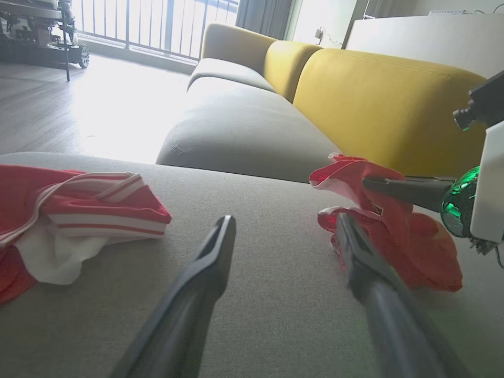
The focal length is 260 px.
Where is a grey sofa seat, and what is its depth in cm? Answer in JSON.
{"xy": [241, 133], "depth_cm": 69.8}
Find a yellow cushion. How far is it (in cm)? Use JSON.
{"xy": [379, 100], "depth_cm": 80.2}
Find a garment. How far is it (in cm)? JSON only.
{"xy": [35, 217], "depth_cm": 21.3}
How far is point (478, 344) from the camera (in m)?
0.265
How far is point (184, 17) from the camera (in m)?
3.203
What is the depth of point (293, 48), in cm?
180.1
